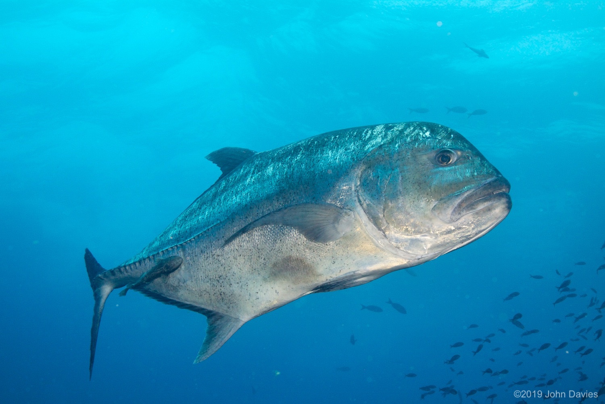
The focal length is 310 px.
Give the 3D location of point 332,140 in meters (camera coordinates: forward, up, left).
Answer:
(2.17, 0.43, -0.21)

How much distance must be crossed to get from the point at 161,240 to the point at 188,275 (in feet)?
1.65

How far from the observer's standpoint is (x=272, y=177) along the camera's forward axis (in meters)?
2.22

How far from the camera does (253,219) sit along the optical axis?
84.6 inches

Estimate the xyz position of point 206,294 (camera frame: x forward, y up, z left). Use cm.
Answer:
(235, -70, 73)

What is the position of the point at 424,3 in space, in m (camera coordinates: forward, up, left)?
(18.42, 11.77, -7.22)

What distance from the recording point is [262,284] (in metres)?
2.08

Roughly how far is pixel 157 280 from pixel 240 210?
3.38ft

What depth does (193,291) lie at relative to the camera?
95.1 inches

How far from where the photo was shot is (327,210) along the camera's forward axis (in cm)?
183

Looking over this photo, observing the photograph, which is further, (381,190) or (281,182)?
(281,182)

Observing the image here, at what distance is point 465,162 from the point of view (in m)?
1.77

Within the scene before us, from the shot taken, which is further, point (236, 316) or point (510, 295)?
point (510, 295)

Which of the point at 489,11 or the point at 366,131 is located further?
the point at 489,11

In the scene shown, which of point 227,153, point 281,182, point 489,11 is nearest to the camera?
point 281,182

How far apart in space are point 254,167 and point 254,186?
265mm

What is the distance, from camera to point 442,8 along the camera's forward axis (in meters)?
18.7

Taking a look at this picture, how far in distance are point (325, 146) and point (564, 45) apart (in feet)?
87.7

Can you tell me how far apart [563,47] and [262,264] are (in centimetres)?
2749

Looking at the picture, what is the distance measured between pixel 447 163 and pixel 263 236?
4.03 ft

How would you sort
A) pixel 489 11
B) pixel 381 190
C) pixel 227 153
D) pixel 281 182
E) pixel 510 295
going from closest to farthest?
1. pixel 381 190
2. pixel 281 182
3. pixel 227 153
4. pixel 510 295
5. pixel 489 11

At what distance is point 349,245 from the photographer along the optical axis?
1837 mm

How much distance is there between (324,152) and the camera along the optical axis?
212cm
